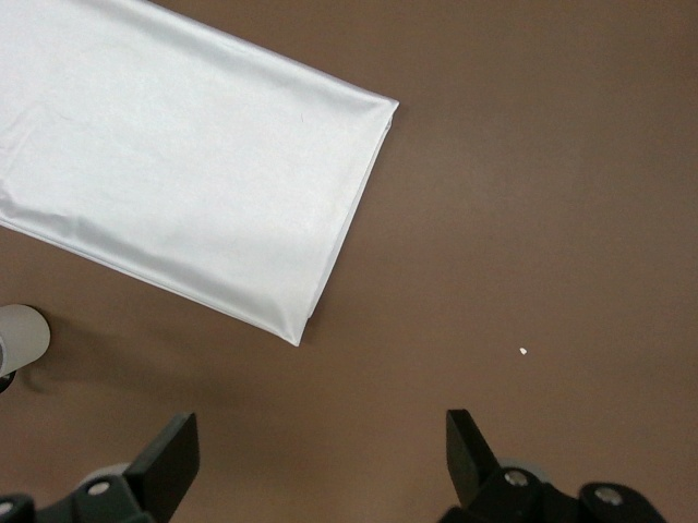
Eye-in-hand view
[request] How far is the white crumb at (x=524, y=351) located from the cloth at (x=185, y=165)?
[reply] About 53.3 cm
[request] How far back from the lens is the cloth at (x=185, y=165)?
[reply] About 56.9 cm
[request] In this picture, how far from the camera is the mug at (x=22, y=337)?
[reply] About 54.7 cm
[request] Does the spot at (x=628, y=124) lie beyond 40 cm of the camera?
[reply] Yes
